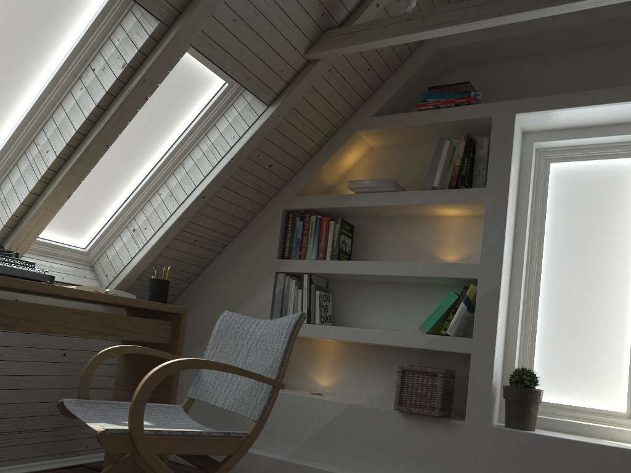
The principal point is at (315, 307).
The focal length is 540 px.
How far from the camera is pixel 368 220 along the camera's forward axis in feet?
9.23

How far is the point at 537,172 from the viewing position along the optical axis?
2.52m

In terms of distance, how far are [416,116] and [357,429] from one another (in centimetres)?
148

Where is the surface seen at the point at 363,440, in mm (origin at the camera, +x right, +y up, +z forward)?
(218, -610, 2470)

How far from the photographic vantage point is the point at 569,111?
2234 mm

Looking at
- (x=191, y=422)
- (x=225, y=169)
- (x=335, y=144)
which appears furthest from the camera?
(x=335, y=144)

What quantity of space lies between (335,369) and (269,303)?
0.48 meters

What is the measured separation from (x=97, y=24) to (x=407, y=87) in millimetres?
1415

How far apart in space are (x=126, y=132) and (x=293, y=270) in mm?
999

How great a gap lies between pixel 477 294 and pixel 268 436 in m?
1.23

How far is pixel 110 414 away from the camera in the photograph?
5.32 feet

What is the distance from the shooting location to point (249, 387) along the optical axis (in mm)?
1626

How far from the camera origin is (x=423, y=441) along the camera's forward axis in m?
2.34

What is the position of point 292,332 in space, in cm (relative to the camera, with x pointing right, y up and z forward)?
(-7, -7, 155)

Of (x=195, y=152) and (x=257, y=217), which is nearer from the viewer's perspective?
(x=195, y=152)

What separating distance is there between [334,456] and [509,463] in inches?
30.8

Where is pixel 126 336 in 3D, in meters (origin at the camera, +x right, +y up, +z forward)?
(-0.78, -0.12, 2.23)

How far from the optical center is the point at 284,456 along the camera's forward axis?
265 centimetres

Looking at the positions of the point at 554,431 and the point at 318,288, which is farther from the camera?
the point at 318,288

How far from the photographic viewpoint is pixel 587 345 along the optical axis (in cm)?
240

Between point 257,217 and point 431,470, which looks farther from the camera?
point 257,217

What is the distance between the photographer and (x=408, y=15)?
2.01m

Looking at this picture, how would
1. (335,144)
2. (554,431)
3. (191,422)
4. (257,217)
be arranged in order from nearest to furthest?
(191,422) → (554,431) → (335,144) → (257,217)
